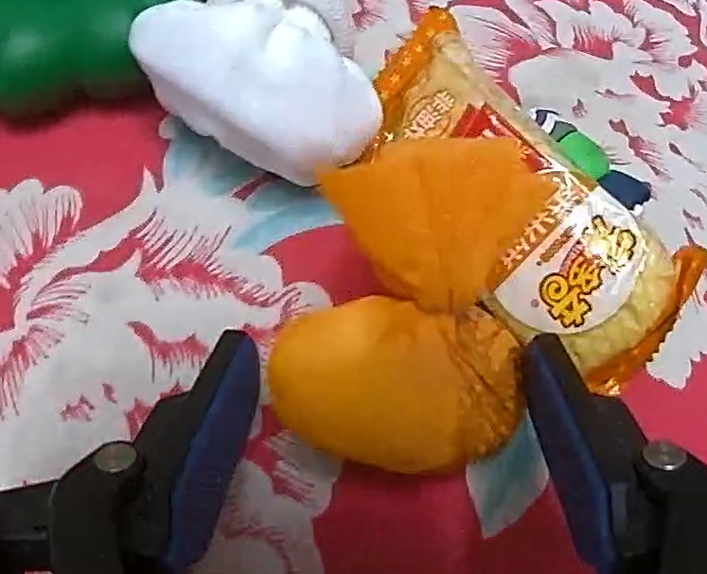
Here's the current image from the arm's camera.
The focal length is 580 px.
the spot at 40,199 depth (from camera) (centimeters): 14.0
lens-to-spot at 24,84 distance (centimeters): 13.5
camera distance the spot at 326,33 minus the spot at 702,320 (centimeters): -2.2
